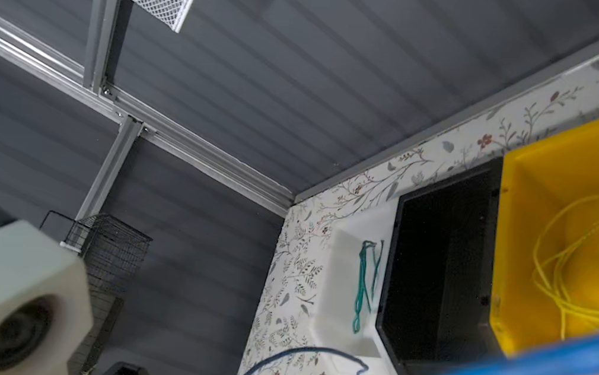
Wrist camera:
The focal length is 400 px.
Not the pixel distance, the real one: how far is the surface at [550, 159] from the surface at [2, 306]?
35.9cm
Not the pixel distance, the real one: how far is the surface at [172, 155] from the surface at [70, 171]?
19.7cm
Not the pixel distance, the real one: how far is the surface at [337, 100] from the surface at [385, 12]?
17.0cm
